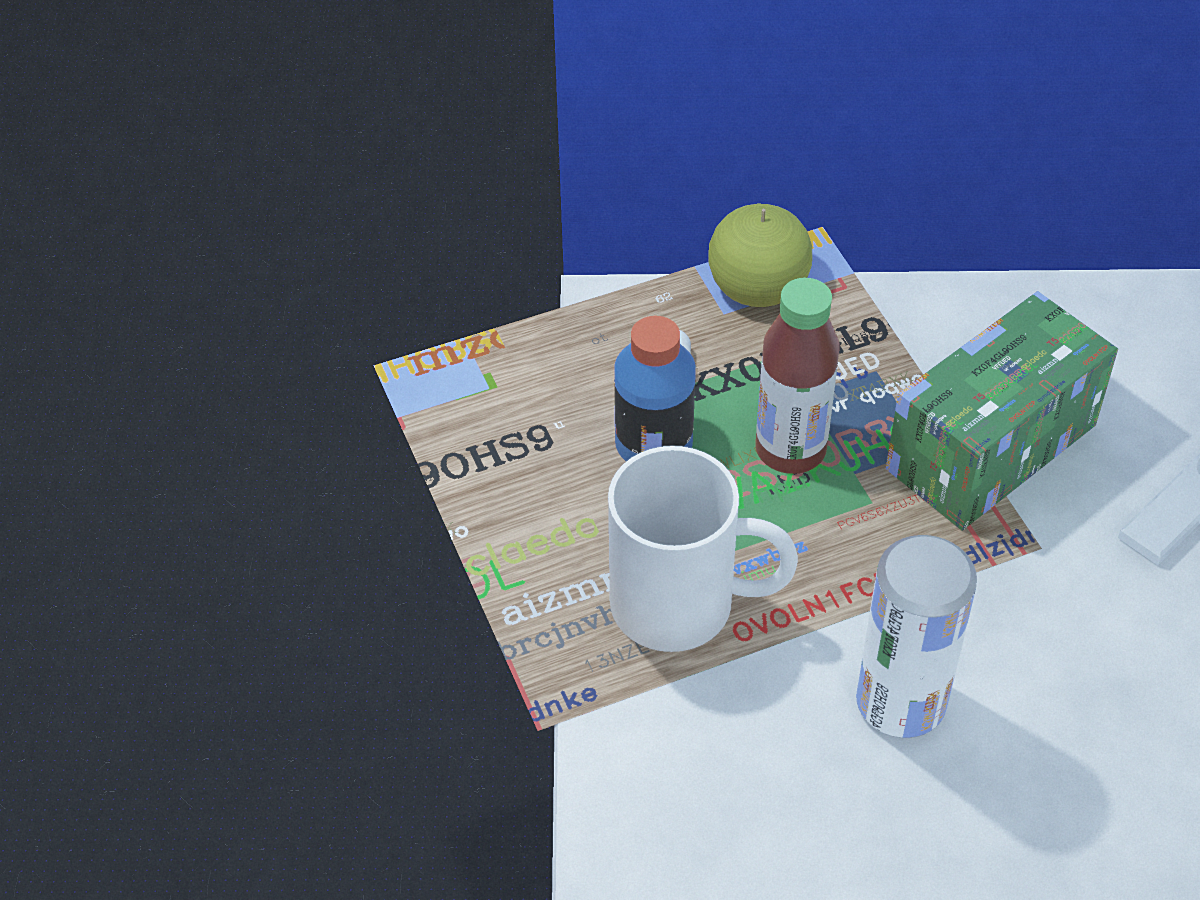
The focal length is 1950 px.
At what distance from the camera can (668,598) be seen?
1125 mm

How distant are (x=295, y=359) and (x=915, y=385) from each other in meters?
1.124

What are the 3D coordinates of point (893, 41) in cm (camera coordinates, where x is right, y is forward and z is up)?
(24.2, 161.1, 33.7)

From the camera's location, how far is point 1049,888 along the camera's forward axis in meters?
1.071

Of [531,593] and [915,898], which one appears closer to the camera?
[915,898]

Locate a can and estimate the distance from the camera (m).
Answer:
(914,635), 1.043 m

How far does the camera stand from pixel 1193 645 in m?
1.167

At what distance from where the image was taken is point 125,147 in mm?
2403

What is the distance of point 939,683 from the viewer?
42.74 inches

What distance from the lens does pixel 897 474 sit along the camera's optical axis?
4.082 feet

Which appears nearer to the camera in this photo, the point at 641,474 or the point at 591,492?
the point at 641,474

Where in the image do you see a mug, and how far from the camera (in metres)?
(681, 577), 1.108 metres

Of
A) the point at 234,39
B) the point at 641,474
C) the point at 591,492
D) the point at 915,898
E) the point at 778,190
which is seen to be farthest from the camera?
the point at 234,39

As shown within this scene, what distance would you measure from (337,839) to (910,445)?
82.6 centimetres

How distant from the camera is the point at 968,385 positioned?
119.5cm

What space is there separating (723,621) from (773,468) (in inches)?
4.97

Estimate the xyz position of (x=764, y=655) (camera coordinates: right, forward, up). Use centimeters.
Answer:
(9.8, 116.7, -12.3)

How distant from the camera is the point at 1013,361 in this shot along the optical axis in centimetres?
120.7

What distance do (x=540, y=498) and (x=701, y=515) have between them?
121mm
